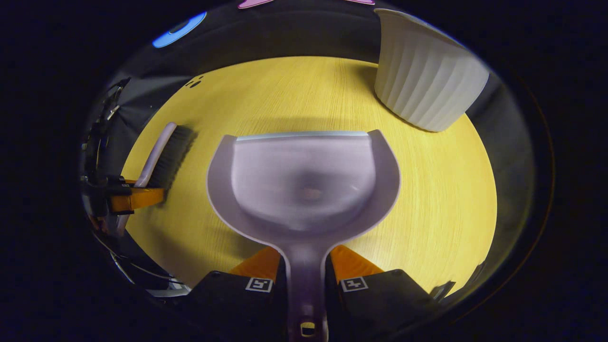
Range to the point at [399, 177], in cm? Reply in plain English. The camera is 12.2 centimeters from the point at [399, 177].
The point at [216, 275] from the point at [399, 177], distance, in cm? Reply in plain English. Estimated: 16.8 centimeters.
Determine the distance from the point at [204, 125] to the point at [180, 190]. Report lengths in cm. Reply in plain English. I'd say 13.3 centimeters.
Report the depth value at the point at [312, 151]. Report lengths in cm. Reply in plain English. About 17.7 centimeters from the camera.
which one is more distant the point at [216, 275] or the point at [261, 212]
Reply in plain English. Probably the point at [261, 212].
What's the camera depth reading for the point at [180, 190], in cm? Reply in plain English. I'd estimate 17.2 centimeters.
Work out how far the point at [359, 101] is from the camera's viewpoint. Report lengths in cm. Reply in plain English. 22.1 centimeters from the camera.
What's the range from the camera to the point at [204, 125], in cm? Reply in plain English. I'd estimate 21.4 centimeters.
